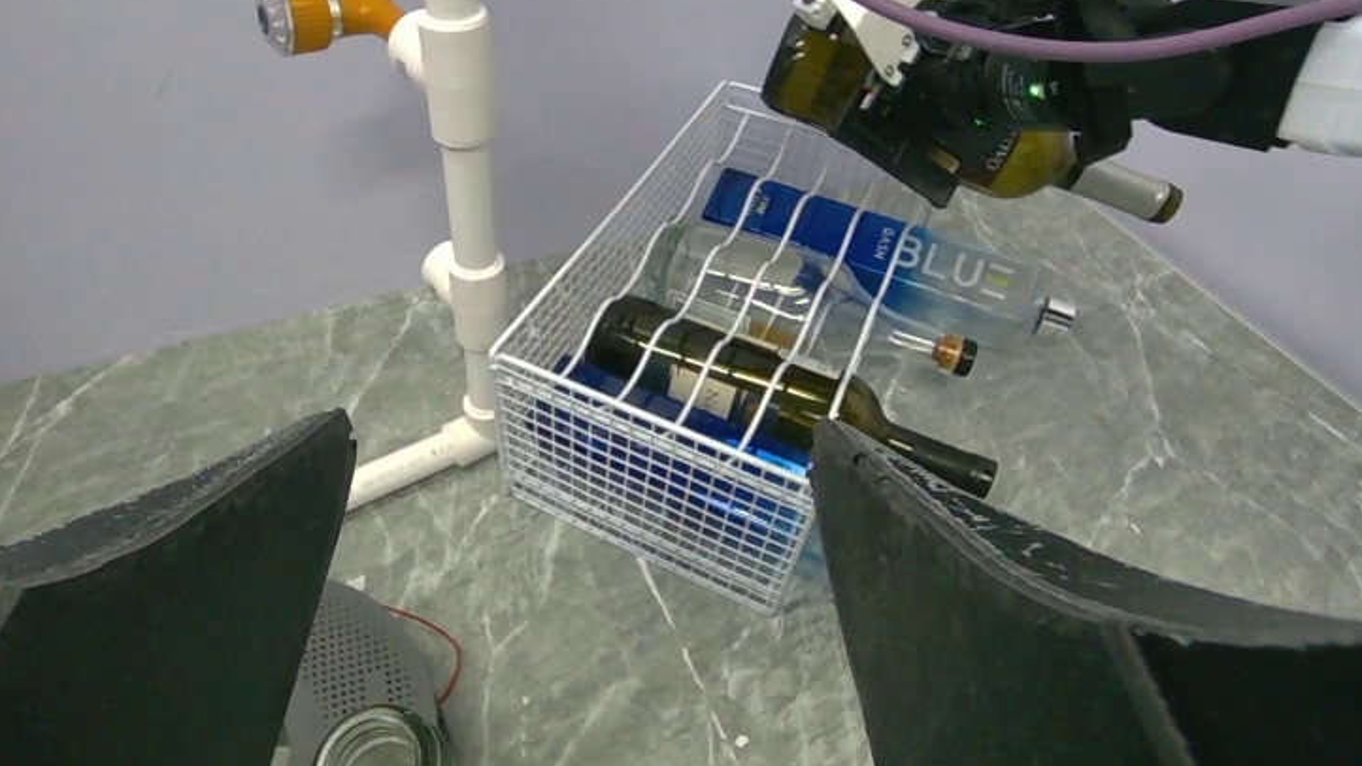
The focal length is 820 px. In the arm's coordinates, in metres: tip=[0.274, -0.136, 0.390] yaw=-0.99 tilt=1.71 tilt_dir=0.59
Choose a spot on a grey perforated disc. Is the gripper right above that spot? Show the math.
Grey perforated disc: at (363, 668)
Going straight down, the gripper lands: below the picture
Offset right in the picture: about -0.113 m
Offset up in the picture: about 0.093 m
Picture right, in the arm's axes = (cos(yaw), sin(yaw)) = (cos(-0.99), sin(-0.99)) = (0.549, -0.836)
Picture up, in the arm's axes = (-sin(yaw), cos(yaw)) = (0.836, 0.549)
Move = offset right * picture right + offset up * picture up = -0.113 * (0.549, -0.836) + 0.093 * (0.836, 0.549) = (0.016, 0.146) m
Target = tip + move = (0.274, -0.136) + (0.016, 0.146) = (0.290, 0.010) m
Length of the move = sqrt(0.016^2 + 0.146^2) = 0.147 m
Lined up (within 0.02 m)? 0.147 >= 0.02, so no
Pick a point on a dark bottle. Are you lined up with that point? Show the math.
Dark bottle: at (746, 366)
Going straight down, the gripper lands: below the picture
Offset right in the picture: about 0.105 m
Offset up in the picture: about 0.300 m
Picture right, in the arm's axes = (cos(yaw), sin(yaw)) = (cos(-0.99), sin(-0.99)) = (0.549, -0.836)
Picture up, in the arm's axes = (-sin(yaw), cos(yaw)) = (0.836, 0.549)
Move = offset right * picture right + offset up * picture up = 0.105 * (0.549, -0.836) + 0.300 * (0.836, 0.549) = (0.308, 0.077) m
Target = tip + move = (0.274, -0.136) + (0.308, 0.077) = (0.582, -0.059) m
Length of the move = sqrt(0.308^2 + 0.077^2) = 0.317 m
Lined up (within 0.02 m)? 0.317 >= 0.02, so no
